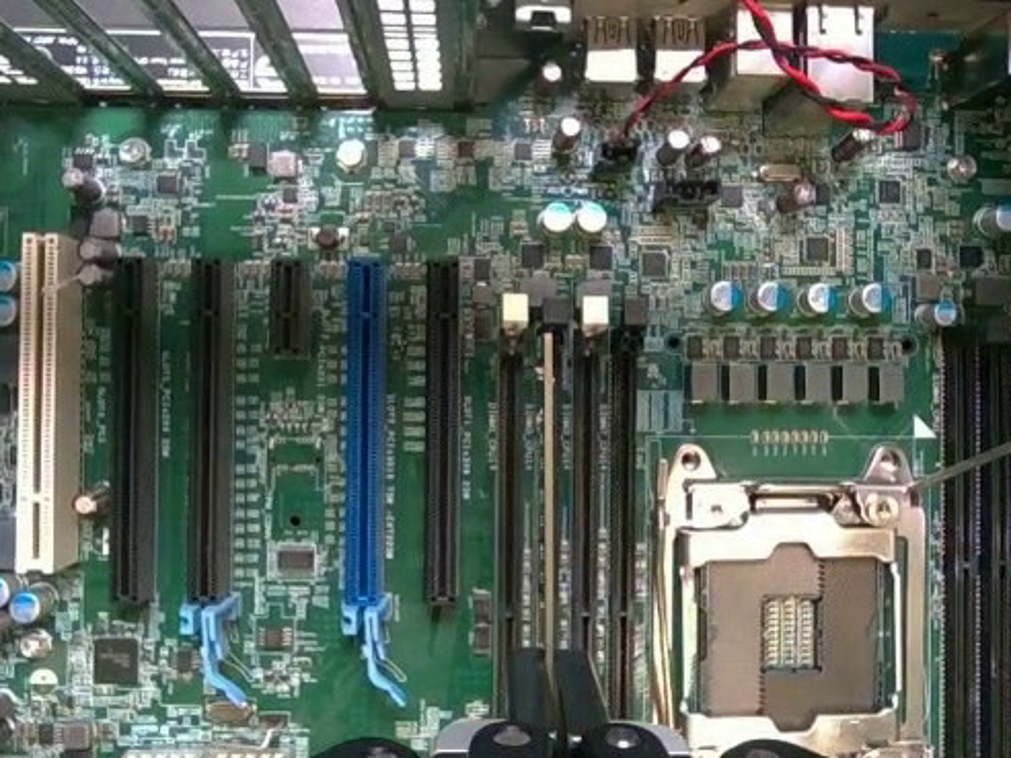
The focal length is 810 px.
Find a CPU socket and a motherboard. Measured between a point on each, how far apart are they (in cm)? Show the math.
CPU socket: at (790, 586), depth ≈ 22.1 cm
Motherboard: at (348, 407), depth ≈ 21.2 cm
Offset in the image plane ≈ 12.9 cm
Depth offset = 22.1 - 21.2 = 0.9 cm
Distance = √(offset in the image plane² + depth offset²) = √(12.9² + 0.9²) = 12.9 cm
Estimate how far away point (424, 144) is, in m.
0.22
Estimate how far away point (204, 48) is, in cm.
18.6
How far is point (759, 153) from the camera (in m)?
0.23
